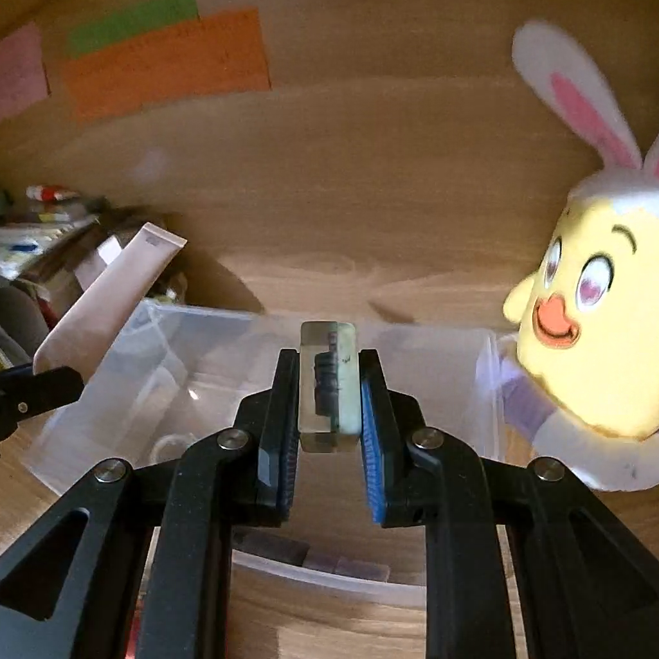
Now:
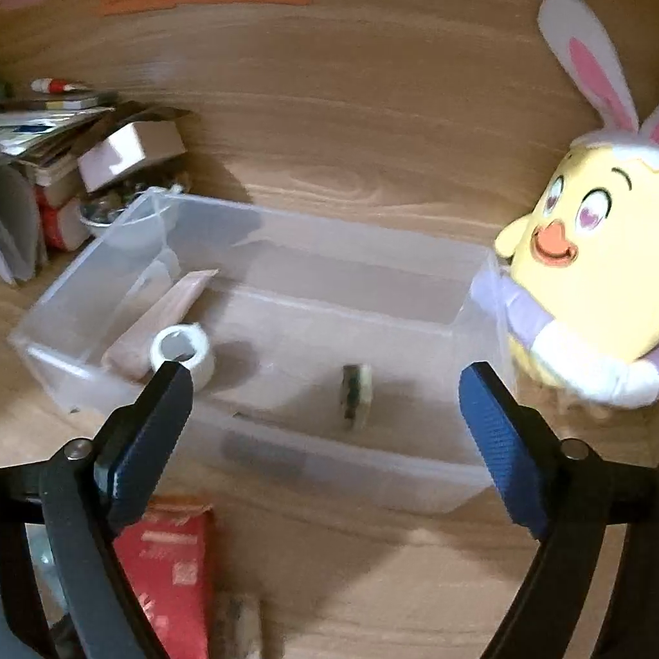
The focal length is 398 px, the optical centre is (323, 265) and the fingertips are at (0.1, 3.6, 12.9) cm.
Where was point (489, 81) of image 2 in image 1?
[471, 138]
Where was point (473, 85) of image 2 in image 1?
[455, 145]
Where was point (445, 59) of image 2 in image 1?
[420, 122]
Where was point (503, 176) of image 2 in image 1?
[503, 235]
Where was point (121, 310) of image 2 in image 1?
[133, 417]
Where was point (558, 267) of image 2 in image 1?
[561, 348]
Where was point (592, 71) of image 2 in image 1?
[581, 107]
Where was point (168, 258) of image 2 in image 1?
[172, 363]
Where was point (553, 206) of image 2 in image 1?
[553, 275]
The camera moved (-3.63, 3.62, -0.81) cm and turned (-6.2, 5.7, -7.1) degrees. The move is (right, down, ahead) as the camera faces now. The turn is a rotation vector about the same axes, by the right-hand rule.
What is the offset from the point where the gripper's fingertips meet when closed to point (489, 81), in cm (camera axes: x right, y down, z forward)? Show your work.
Match in image 1: (471, 138)
Lens distortion: too large to triangulate
Depth by eye ≈ 26.0 cm
Right of the camera ≈ 12.7 cm
Down from the camera ≈ -14.0 cm
From the fingertips = (right, down, depth) - fingertips = (12.7, -14.0, 26.0) - (0.1, 3.6, 12.9) = (12.6, -17.6, 13.1) cm
Would closing now pinch that exact spot? no
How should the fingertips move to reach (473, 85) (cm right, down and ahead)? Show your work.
Match in image 1: (455, 145)
Lens distortion: too large to triangulate
Depth by eye ≈ 26.5 cm
Right of the camera ≈ 11.5 cm
Down from the camera ≈ -13.8 cm
From the fingertips = (right, down, depth) - fingertips = (11.5, -13.8, 26.5) - (0.1, 3.6, 12.9) = (11.4, -17.4, 13.6) cm
Would closing now pinch that exact spot? no
